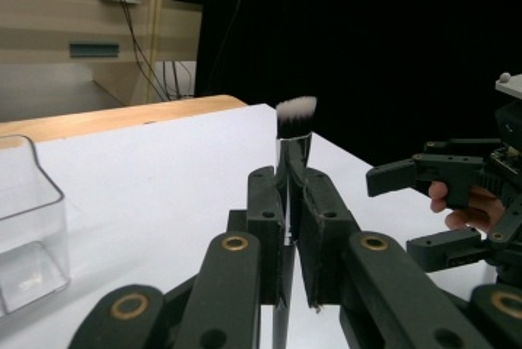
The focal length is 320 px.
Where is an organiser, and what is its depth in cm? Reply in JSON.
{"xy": [3, 234], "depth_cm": 17.7}
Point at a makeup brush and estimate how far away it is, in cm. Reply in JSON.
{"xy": [296, 116], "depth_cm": 8.5}
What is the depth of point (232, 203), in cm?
37.4
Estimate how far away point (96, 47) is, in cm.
140.5
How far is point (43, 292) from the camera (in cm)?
22.4
